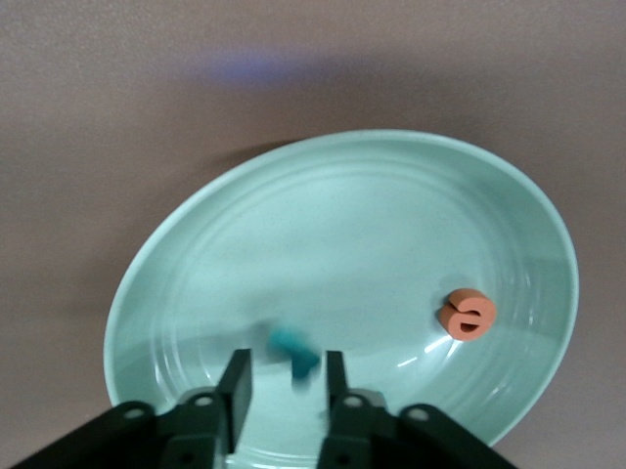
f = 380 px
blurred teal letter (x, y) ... x=296, y=353
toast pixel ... toast not visible
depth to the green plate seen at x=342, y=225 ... 15 cm
